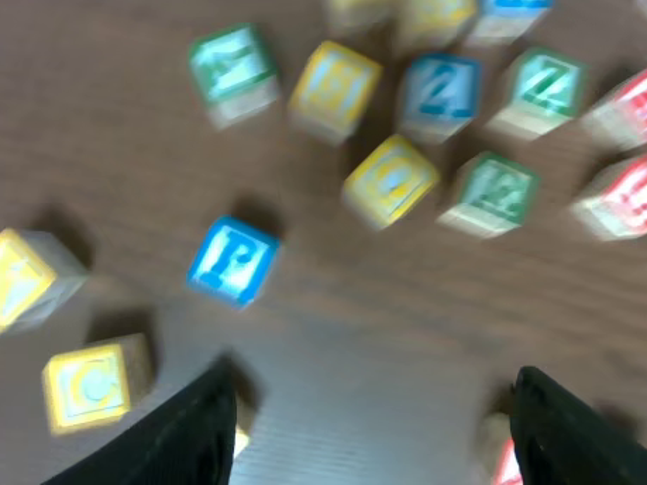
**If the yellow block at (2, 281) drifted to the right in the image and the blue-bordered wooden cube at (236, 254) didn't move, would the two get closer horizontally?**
Yes

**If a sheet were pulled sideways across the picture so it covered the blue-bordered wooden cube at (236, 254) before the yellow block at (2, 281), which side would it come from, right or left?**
Right

